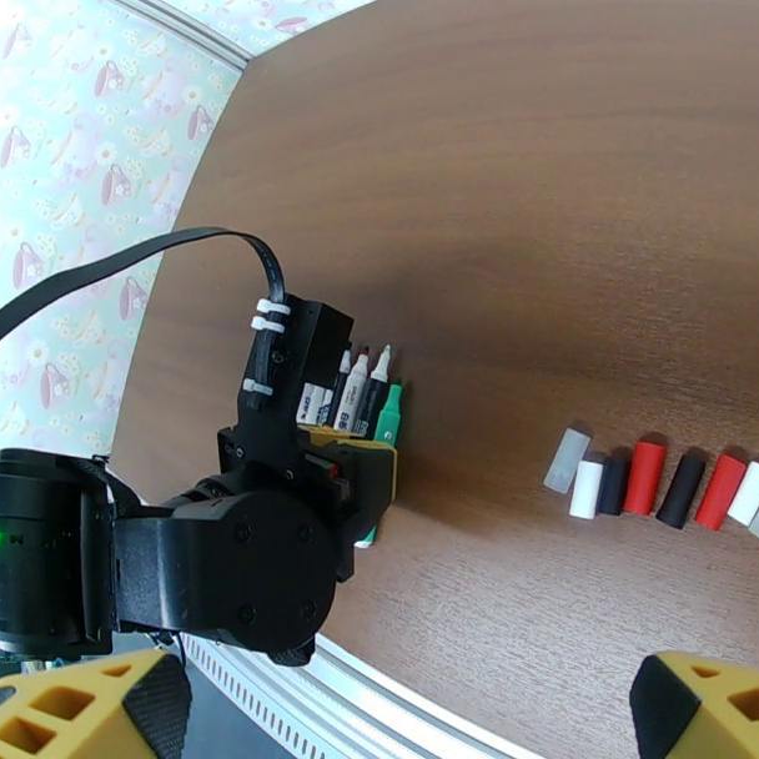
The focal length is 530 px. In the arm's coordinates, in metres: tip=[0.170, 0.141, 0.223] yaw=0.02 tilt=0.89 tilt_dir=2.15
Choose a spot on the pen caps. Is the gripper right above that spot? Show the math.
Pen caps: pixel (674, 481)
Going straight down, the gripper lands at: (641, 582)
Error right in the picture ≈ 0.023 m
Error up in the picture ≈ 0.054 m
Picture right, in the arm's axes = (cos(yaw), sin(yaw)) = (cos(0.02), sin(0.02)) = (1.000, 0.020)
Picture up, in the arm's axes = (-sin(yaw), cos(yaw)) = (-0.020, 1.000)
Move = error right * picture right + error up * picture up = 0.023 * (1.000, 0.020) + 0.054 * (-0.020, 1.000) = (0.022, 0.054) m
New position = tip + move = (0.170, 0.141) + (0.022, 0.054) = (0.192, 0.195) m
Length of the move = sqrt(0.022^2 + 0.054^2) = 0.058 m
Lined up (within 0.02 m)? 0.058 >= 0.02, so no
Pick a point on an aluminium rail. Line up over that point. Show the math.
Aluminium rail: pixel (351, 680)
Going straight down, the gripper lands at: (641, 582)
Error right in the picture ≈ -0.214 m
Error up in the picture ≈ -0.080 m
Picture right, in the arm's axes = (cos(yaw), sin(yaw)) = (cos(0.02), sin(0.02)) = (1.000, 0.020)
Picture up, in the arm's axes = (-sin(yaw), cos(yaw)) = (-0.020, 1.000)
Move = error right * picture right + error up * picture up = -0.214 * (1.000, 0.020) + (-0.080) * (-0.020, 1.000) = (-0.212, -0.084) m
New position = tip + move = (0.170, 0.141) + (-0.212, -0.084) = (-0.042, 0.057) m
Length of the move = sqrt((-0.212)^2 + (-0.084)^2) = 0.228 m
Already lined up (within 0.02 m)? 0.228 >= 0.02, so no
